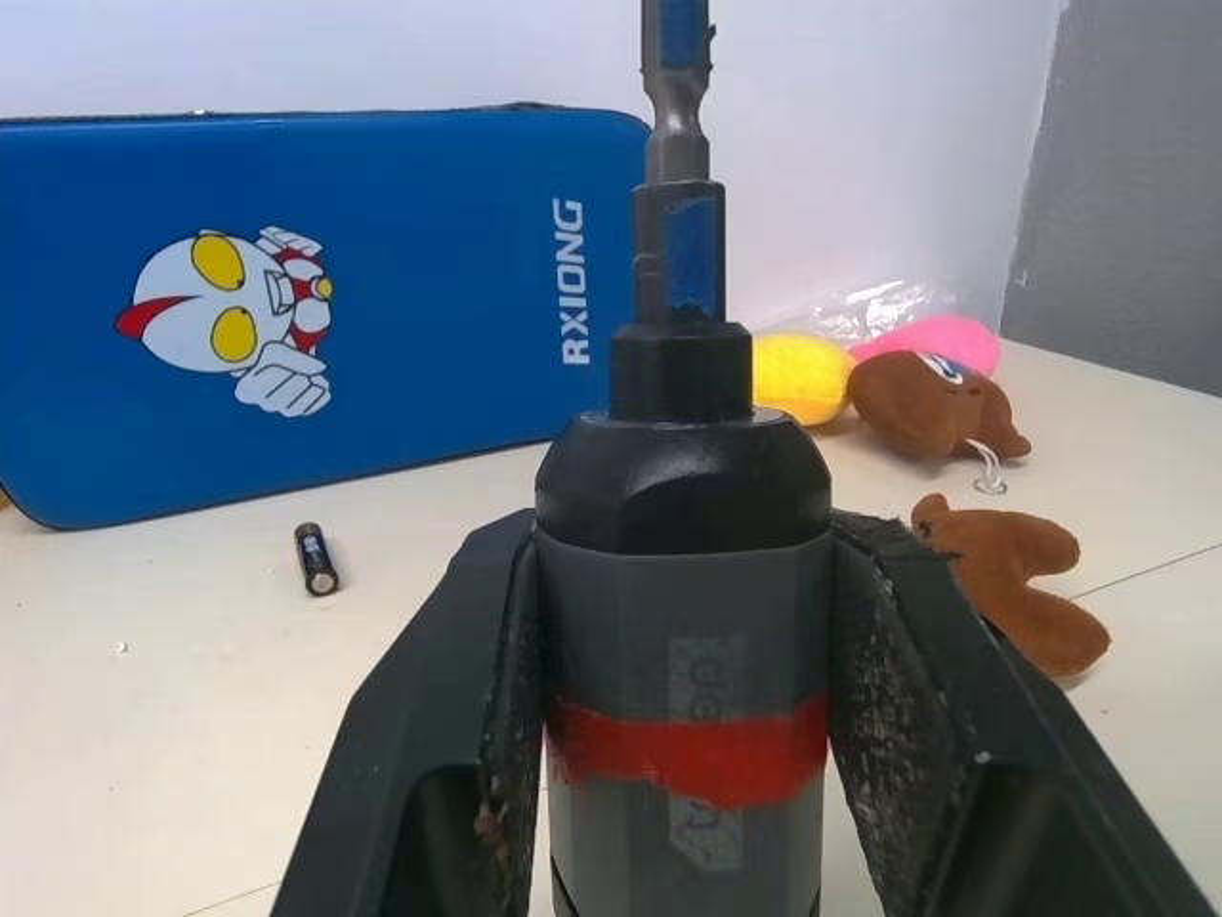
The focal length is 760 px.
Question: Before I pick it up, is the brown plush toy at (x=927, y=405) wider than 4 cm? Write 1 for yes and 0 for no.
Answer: 1

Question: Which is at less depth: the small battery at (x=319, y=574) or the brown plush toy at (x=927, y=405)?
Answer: the small battery

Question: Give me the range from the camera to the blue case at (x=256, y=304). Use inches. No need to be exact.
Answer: 15 in

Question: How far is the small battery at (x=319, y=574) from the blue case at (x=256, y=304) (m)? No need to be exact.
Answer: 0.15 m

